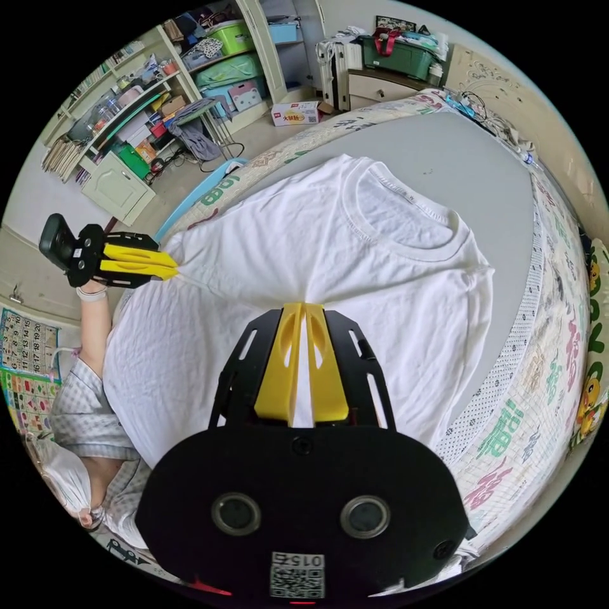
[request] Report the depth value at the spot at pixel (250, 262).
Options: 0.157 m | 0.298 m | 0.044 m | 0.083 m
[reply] 0.298 m
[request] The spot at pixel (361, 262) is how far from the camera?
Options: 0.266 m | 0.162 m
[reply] 0.266 m
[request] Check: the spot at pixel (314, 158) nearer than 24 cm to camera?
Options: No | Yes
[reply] No
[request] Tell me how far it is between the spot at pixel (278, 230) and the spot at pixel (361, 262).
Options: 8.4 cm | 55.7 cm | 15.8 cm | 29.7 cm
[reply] 15.8 cm
